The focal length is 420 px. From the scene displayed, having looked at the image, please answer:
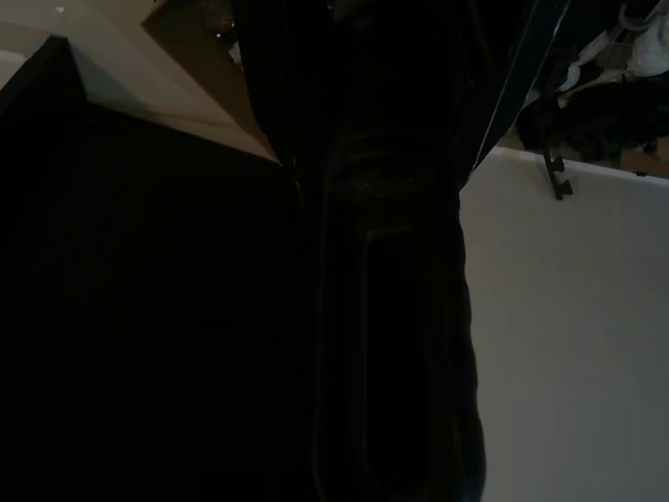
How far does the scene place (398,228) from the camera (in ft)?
0.198

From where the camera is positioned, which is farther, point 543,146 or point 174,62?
point 543,146

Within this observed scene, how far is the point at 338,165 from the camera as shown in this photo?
0.212ft

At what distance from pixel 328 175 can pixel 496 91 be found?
2.8 centimetres

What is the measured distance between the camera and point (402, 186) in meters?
0.062

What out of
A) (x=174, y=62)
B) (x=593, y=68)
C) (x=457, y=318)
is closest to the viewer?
(x=457, y=318)

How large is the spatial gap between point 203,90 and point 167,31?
0.212ft

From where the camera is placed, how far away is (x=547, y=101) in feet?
1.803

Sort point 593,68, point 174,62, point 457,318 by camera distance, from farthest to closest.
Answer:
point 593,68 > point 174,62 > point 457,318

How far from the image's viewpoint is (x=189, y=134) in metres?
0.600

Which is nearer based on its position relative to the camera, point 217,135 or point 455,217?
point 455,217

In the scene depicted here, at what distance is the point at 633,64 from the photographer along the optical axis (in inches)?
19.86

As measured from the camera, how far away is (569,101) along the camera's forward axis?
1.832ft

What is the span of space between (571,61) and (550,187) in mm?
158

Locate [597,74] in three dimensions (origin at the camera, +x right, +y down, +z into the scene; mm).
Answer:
(336, -241, 532)

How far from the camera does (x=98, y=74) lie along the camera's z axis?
53.7cm

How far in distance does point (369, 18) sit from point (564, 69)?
0.557 metres

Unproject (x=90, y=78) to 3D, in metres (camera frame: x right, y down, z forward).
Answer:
(-0.330, -0.242, 0.543)

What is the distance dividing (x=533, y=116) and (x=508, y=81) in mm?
578

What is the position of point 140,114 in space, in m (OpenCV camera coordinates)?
(-0.282, -0.208, 0.585)

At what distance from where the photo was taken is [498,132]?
7.0 cm

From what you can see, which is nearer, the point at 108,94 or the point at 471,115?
the point at 471,115
